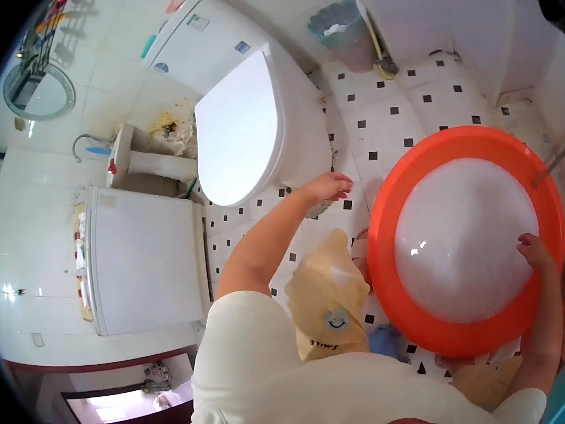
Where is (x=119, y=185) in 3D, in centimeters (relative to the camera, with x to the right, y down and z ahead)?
(-107.9, -18.1, 112.7)

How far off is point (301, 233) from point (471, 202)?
2.227ft

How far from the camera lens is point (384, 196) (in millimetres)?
584

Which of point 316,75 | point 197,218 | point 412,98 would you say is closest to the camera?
point 412,98

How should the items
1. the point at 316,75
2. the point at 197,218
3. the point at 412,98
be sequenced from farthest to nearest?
the point at 197,218 → the point at 316,75 → the point at 412,98

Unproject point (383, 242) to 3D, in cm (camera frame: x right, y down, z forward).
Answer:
(29.7, 9.0, 59.1)

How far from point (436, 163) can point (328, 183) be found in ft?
1.362

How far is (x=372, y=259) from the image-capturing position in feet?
1.904

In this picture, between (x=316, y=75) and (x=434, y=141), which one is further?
(x=316, y=75)

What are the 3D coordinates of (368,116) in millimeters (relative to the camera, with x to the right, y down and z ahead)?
(334, -386, 757)

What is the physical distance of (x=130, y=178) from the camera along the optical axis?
1.179 metres

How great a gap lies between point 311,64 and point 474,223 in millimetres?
1002

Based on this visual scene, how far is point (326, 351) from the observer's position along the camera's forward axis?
362 millimetres

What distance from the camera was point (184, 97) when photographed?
103.3 centimetres

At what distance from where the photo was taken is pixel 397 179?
571mm

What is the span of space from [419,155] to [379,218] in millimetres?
228

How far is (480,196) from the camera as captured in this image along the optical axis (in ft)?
1.488

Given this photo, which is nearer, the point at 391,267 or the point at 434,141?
the point at 434,141

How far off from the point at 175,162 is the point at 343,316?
152.8 centimetres

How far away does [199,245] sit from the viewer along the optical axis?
128.0 cm

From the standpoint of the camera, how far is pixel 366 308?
2.274 feet

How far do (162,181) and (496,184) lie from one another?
6.285 feet

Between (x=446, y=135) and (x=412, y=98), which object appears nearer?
(x=446, y=135)
